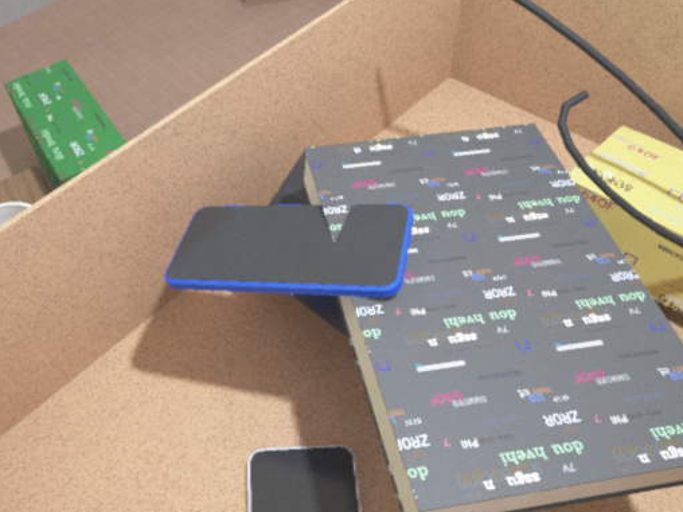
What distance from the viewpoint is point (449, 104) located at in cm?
70.4

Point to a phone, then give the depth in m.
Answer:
(293,250), 0.399 m

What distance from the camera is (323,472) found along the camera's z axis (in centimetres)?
45.3

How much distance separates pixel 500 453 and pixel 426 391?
0.141 ft

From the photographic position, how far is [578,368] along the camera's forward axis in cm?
36.1

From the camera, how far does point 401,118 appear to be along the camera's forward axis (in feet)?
2.263

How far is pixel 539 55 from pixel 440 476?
45.7 centimetres

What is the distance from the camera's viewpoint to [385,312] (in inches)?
14.55

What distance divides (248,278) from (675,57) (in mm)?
402

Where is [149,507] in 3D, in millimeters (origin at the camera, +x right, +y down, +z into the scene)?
(-128, 168, 442)

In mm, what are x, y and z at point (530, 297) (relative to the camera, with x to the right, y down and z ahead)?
(102, 23, 387)

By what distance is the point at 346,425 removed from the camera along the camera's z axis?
48.3 centimetres

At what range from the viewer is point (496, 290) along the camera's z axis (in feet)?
1.271

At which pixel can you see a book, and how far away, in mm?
(514, 337), 368 mm

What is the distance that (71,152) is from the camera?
523 millimetres
